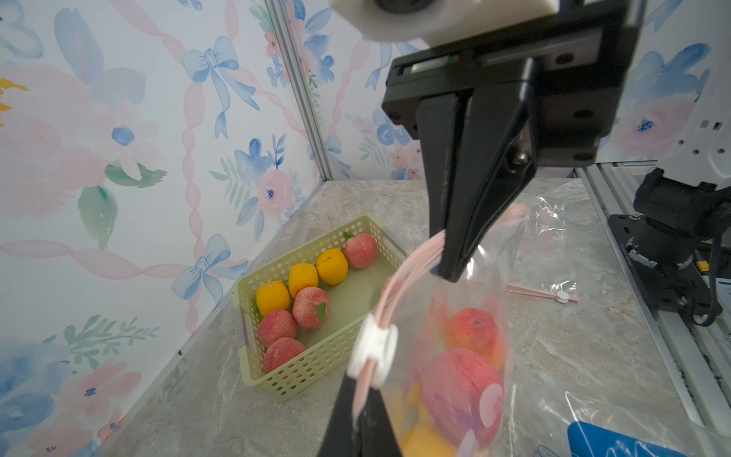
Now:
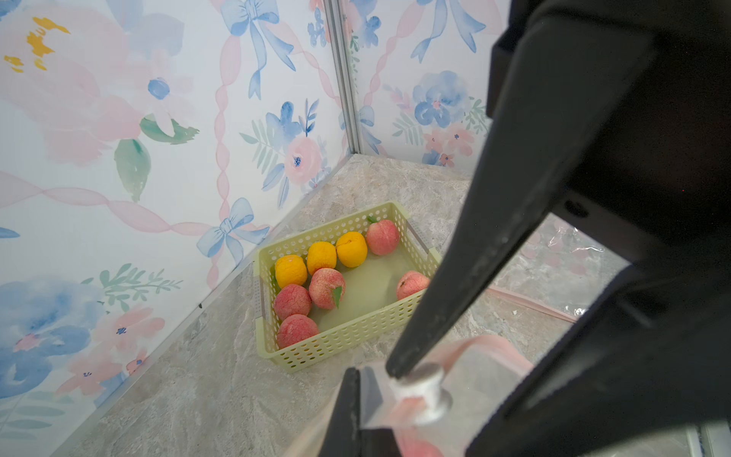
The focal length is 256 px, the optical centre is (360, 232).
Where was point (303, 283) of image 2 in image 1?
[286, 308]
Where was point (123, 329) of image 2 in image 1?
[93, 390]
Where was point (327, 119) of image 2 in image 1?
[296, 151]
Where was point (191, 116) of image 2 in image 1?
[158, 159]
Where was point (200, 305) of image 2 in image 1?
[180, 352]
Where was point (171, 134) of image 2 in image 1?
[138, 178]
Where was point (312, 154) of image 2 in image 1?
[284, 185]
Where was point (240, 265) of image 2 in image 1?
[220, 304]
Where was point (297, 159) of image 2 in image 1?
[270, 191]
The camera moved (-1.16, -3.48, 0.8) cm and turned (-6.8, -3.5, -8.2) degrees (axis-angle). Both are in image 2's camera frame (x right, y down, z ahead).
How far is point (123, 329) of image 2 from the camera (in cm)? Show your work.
Match in image 1: (93, 390)
Lens distortion: small, but non-square pixels can throw off triangulation
Depth ~ 43.1 cm
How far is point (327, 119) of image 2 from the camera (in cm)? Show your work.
Match in image 1: (296, 151)
Lens distortion: small
With the camera's turn undone = (296, 151) rotated by (6.8, 3.5, 8.2) degrees = (324, 110)
Shift in y = 110 - 119 = -9 px, too small to triangulate
Depth ~ 76.2 cm
